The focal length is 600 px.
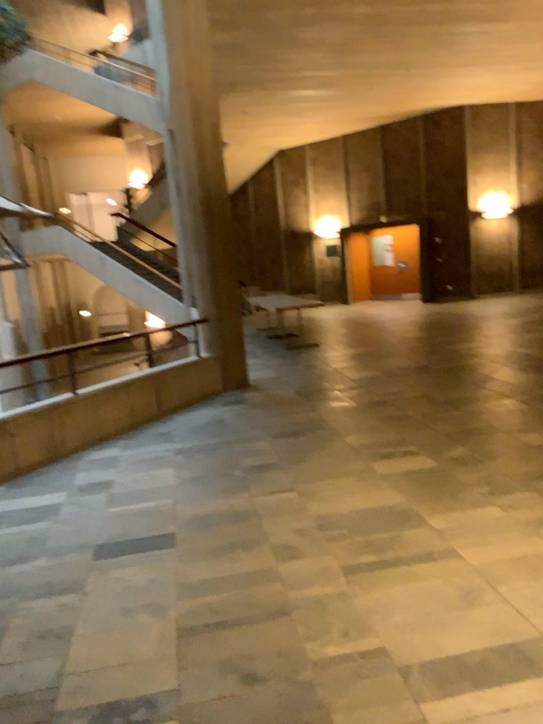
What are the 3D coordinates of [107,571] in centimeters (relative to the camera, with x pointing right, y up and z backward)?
(-86, -110, -311)

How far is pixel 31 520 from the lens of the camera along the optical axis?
3838 mm

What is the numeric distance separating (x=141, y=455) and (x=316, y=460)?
1.53 metres

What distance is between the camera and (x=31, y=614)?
2787 mm

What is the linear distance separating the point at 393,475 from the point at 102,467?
2327mm

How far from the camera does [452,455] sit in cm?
426

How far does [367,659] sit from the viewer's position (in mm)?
2268

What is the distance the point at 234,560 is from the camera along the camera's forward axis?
3.10 meters

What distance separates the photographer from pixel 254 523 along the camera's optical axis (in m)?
3.51

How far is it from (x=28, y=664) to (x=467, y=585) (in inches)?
74.6

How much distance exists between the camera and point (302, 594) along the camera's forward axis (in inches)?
108

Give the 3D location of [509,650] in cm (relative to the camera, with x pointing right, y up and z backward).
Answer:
(89, -109, -225)

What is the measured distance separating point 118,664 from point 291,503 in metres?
1.57

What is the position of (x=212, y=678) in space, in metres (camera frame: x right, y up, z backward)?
(-0.23, -1.20, -2.24)

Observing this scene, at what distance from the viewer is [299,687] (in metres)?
2.15

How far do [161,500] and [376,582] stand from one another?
1.73m

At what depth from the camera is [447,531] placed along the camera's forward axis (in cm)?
319
